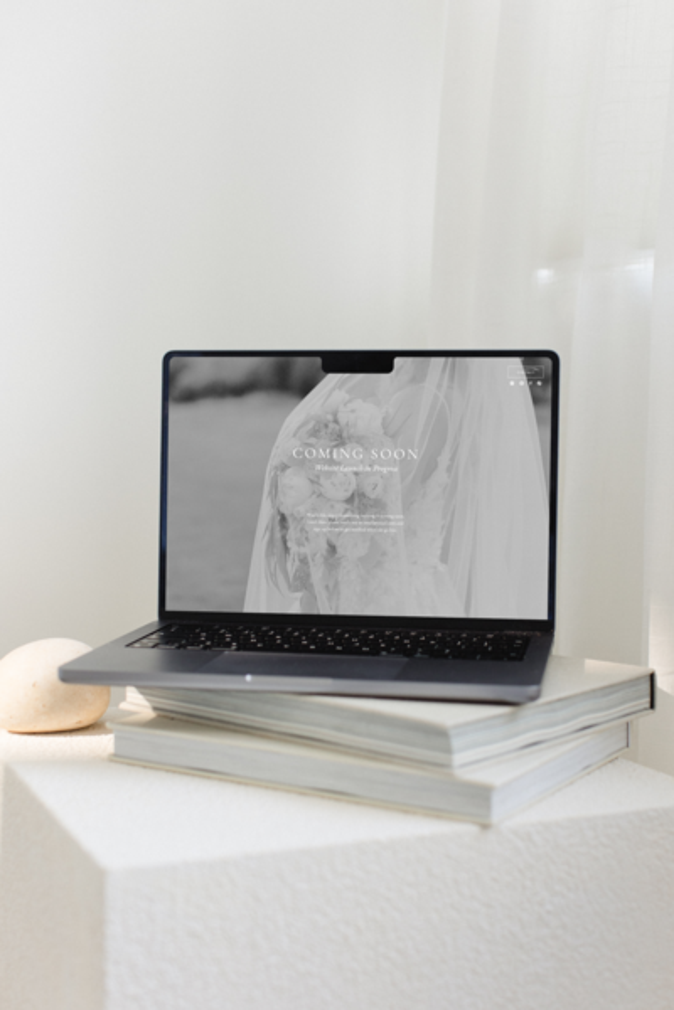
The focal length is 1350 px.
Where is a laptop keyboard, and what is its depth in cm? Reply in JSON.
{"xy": [339, 640], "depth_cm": 97.2}
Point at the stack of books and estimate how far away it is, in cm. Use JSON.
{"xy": [396, 738], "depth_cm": 82.5}
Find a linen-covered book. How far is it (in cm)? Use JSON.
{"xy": [425, 722], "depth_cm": 80.8}
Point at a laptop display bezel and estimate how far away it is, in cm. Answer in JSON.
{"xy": [358, 618], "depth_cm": 103.5}
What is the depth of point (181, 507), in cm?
105.8
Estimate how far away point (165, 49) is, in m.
1.287
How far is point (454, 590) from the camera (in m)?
1.030
